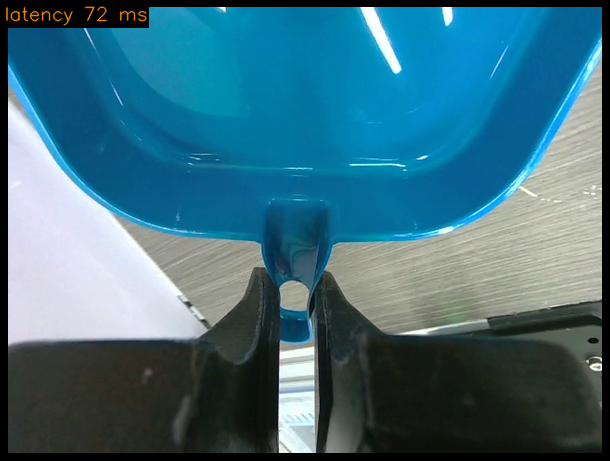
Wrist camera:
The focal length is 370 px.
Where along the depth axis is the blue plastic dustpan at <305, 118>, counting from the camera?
~0.107m.

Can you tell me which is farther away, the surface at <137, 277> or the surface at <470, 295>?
The surface at <137, 277>.

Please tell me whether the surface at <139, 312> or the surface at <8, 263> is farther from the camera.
The surface at <139, 312>.

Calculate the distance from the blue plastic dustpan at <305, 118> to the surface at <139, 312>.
~0.374m.

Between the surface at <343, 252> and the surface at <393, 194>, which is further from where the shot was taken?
The surface at <343, 252>.

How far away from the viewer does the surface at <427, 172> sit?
~0.109m.

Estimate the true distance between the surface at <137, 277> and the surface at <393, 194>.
~0.363m.

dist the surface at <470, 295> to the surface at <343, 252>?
~0.098m.

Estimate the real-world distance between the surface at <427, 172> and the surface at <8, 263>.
~0.371m.

